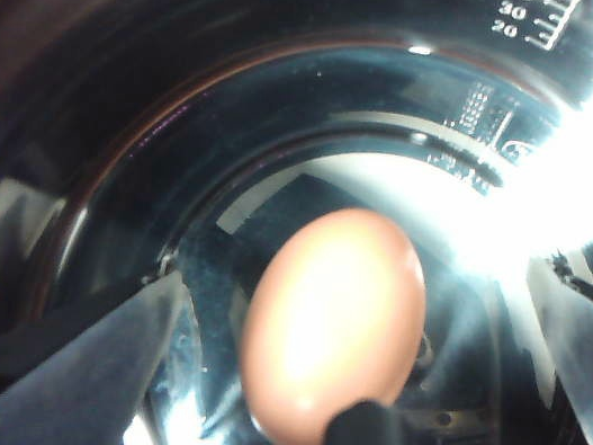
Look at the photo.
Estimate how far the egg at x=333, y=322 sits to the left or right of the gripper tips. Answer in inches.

0.2 left

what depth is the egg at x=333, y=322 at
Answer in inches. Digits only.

4.1

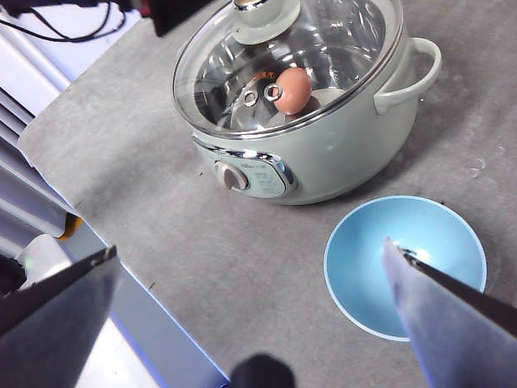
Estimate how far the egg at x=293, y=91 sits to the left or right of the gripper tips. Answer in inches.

1.6 right

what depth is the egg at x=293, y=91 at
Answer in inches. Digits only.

16.3

